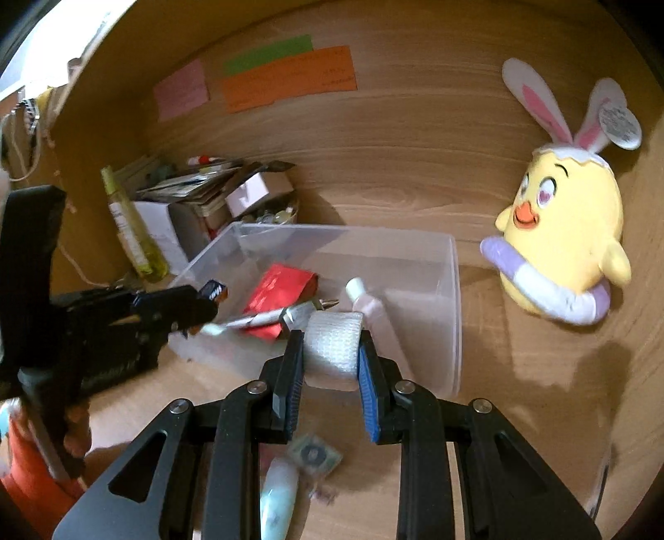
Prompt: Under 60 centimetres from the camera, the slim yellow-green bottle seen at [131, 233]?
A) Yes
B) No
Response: A) Yes

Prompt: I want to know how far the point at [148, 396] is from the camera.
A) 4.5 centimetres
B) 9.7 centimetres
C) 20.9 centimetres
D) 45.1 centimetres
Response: C) 20.9 centimetres

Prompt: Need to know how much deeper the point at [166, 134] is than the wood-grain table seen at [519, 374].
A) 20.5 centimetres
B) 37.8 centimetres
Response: A) 20.5 centimetres

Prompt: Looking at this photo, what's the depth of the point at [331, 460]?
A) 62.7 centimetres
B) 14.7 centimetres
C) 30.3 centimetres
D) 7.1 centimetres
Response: B) 14.7 centimetres

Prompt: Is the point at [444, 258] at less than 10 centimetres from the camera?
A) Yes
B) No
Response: B) No

